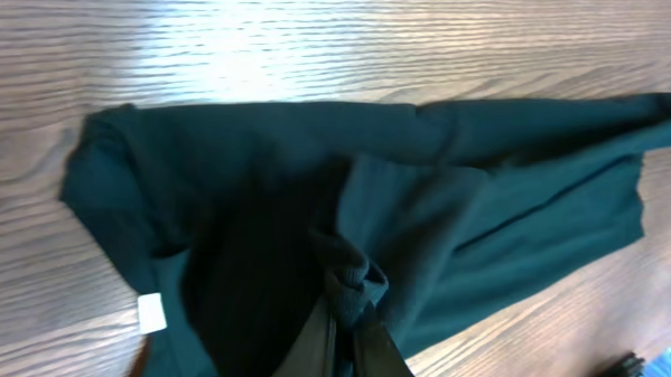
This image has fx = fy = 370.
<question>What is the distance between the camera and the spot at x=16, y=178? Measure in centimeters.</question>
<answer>20.3 cm.</answer>
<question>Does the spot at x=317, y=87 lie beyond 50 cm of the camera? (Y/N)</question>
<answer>N.</answer>
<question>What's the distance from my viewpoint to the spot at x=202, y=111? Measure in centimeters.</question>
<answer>23.1 cm.</answer>
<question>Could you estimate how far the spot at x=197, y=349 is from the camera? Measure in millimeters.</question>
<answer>256 mm.</answer>
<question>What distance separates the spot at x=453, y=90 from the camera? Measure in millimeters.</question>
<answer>313 mm.</answer>
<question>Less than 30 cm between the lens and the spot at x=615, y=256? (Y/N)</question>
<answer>N.</answer>
